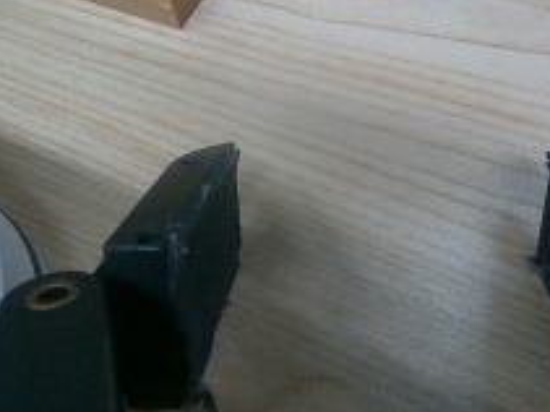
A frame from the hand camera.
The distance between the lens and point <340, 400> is 10 centimeters.
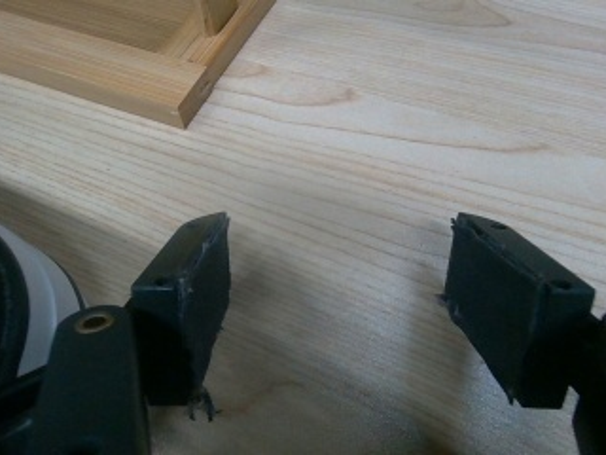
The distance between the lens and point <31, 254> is 9 centimeters.
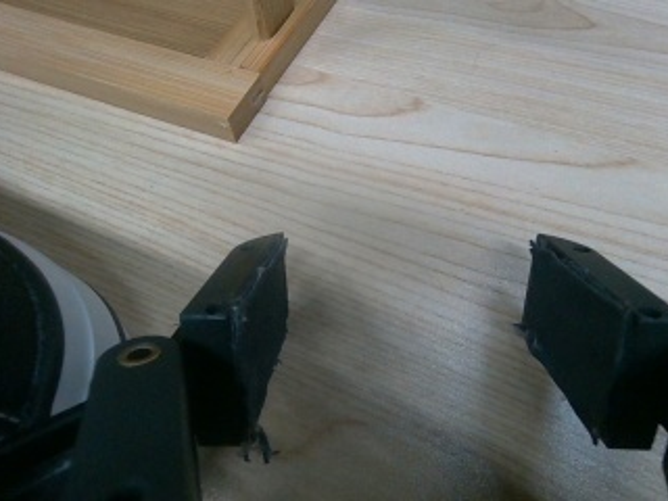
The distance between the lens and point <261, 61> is 14 centimeters.
